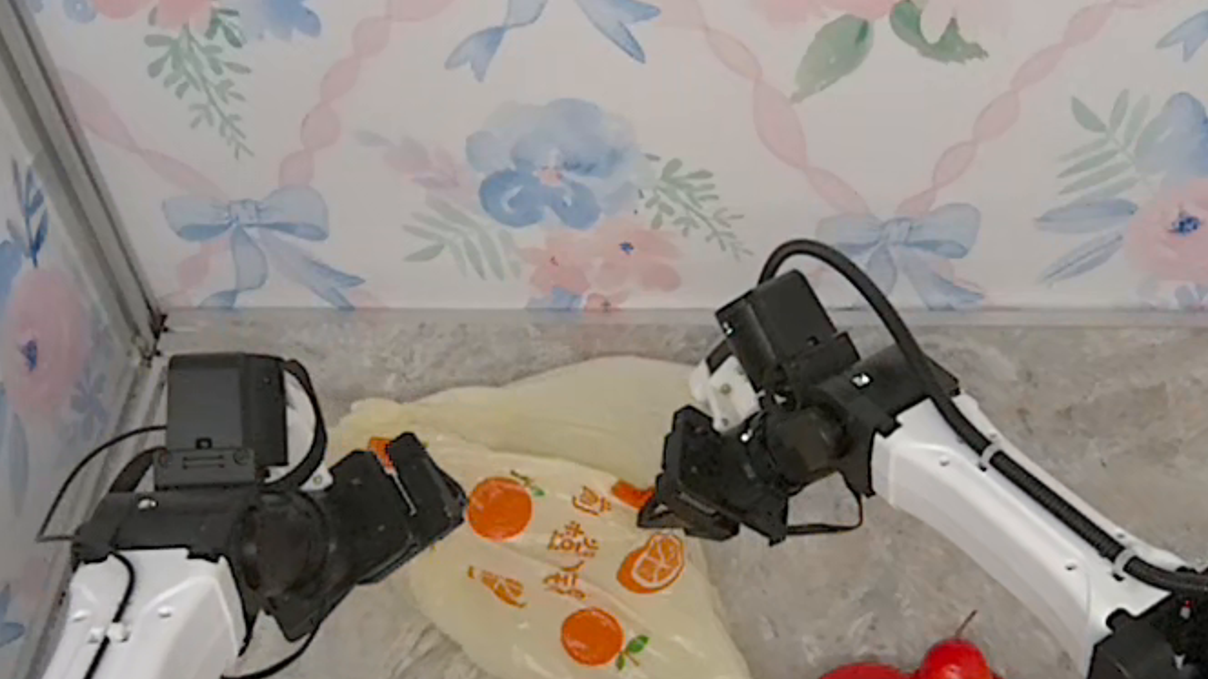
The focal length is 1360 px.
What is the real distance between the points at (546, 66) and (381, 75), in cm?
13.5
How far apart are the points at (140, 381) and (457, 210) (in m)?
0.340
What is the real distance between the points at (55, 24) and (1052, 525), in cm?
85.0
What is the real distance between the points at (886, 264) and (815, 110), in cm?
18.6
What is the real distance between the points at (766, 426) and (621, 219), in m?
0.396
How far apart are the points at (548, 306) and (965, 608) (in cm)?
49.2
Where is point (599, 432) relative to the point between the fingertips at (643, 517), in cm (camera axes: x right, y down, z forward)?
-3.7, -6.4, 6.2
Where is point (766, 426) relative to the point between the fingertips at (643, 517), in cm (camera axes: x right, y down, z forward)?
8.6, -6.4, -12.1
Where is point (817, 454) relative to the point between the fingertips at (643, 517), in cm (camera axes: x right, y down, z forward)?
11.3, -4.6, -20.5
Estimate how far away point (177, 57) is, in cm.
108.1
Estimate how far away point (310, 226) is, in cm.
121.4
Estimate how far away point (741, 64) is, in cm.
109.2
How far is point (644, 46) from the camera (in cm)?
108.2
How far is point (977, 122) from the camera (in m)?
1.137
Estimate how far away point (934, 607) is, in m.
1.055
